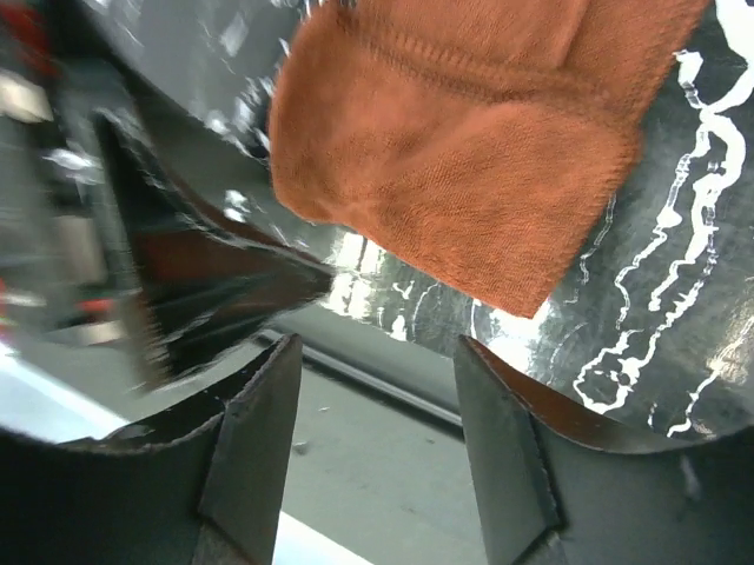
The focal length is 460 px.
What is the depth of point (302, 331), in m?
0.281
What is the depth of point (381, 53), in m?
0.205
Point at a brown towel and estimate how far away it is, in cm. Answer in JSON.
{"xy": [460, 130], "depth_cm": 19.0}
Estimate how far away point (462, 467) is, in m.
0.259
